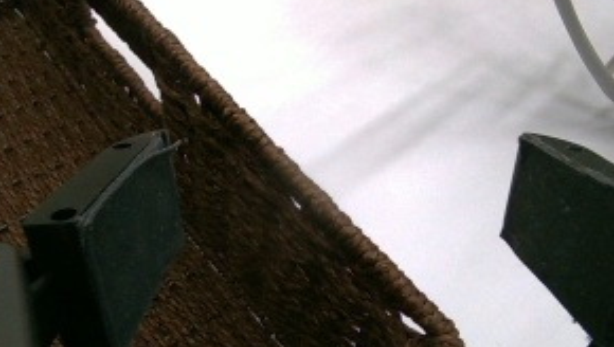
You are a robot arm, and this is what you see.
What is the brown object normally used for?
It is a basket, used for holding or carrying things.
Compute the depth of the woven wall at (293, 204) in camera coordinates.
15.0 cm.
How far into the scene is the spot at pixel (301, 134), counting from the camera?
31.7 cm.
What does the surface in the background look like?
Plain white with faint shadows
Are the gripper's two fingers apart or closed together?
Wide apart
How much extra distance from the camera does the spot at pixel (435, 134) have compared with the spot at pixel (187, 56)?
16.7 cm.
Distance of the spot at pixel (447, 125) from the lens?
34.8 cm.
